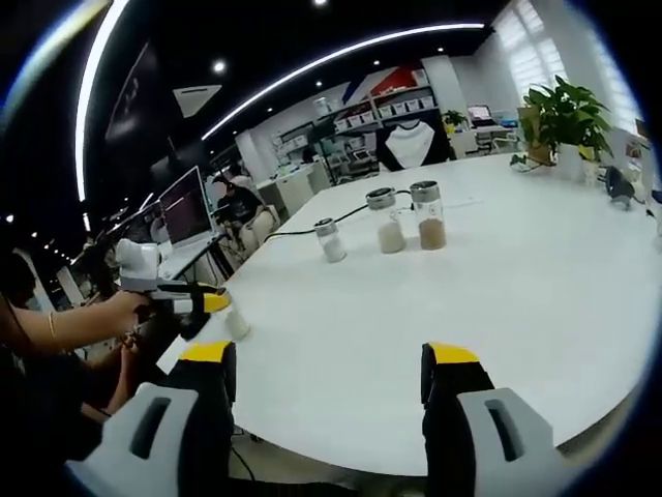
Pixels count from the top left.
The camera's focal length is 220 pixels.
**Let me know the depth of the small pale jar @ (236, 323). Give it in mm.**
345 mm

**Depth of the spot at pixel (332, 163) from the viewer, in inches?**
185 in

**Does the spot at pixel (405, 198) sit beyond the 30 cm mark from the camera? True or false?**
True

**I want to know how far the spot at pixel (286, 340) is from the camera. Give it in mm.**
320 mm

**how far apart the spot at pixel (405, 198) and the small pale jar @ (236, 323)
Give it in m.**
0.62 m

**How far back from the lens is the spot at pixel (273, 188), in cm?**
375 cm

